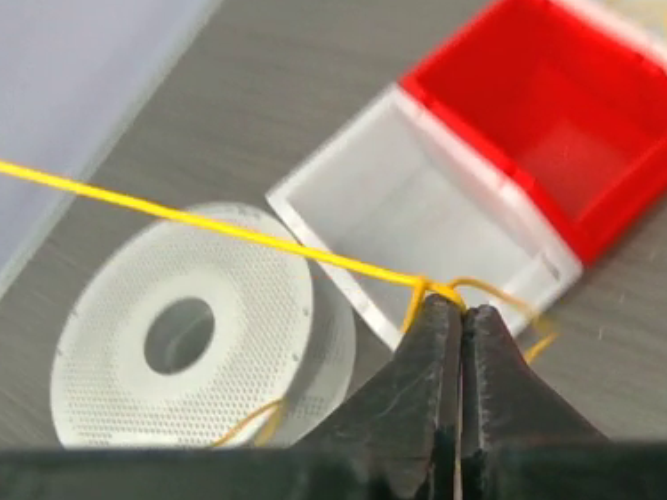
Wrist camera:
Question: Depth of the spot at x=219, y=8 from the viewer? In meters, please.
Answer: 0.813 m

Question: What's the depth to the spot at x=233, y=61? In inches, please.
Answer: 29.9 in

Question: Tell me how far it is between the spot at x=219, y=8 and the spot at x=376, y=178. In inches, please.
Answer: 13.5 in

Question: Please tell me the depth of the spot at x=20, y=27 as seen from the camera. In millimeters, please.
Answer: 767 mm

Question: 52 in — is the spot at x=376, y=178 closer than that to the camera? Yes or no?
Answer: yes

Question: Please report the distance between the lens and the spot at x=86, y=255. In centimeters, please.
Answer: 72.3 cm

